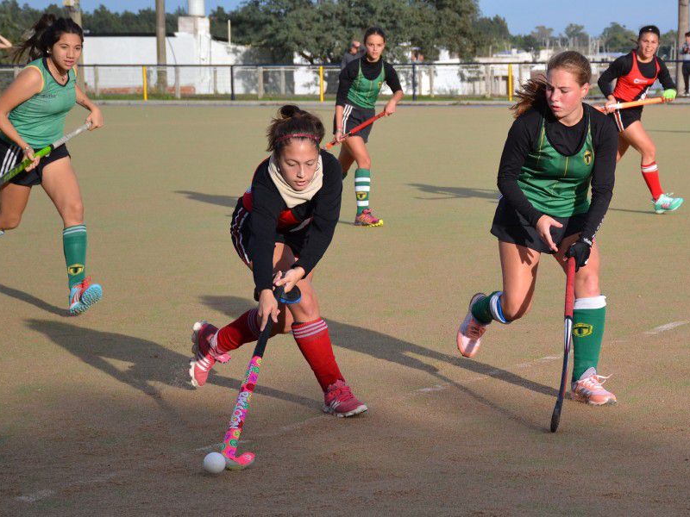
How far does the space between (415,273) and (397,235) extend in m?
1.89

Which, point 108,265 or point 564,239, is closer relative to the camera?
point 564,239

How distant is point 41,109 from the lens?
275 inches

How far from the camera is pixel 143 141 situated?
72.0 feet

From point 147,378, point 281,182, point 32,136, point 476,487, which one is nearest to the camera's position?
point 476,487

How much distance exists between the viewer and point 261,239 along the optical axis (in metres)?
4.54

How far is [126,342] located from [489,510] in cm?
321

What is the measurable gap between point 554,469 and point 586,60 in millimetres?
1951

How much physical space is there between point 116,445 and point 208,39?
60.3 metres

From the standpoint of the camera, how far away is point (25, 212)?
12.0 metres

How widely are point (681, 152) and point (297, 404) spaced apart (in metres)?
13.9

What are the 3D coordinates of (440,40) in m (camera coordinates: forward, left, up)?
(69.31, -6.19, 14.20)

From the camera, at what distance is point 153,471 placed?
13.4 ft

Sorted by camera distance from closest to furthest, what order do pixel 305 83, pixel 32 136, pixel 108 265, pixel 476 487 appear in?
pixel 476 487 → pixel 32 136 → pixel 108 265 → pixel 305 83

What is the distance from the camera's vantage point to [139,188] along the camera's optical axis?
1412cm

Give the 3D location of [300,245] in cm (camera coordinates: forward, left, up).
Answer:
(495, 21, 6)

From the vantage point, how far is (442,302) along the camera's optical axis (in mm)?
7142

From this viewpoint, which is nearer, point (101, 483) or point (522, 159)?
point (101, 483)

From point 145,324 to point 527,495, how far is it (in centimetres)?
354

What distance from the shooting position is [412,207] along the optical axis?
11891 millimetres

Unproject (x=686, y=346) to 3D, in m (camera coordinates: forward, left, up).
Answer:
(5.84, -1.87, -0.49)

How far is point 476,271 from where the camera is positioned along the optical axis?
811cm

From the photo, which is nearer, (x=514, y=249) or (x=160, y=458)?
(x=160, y=458)
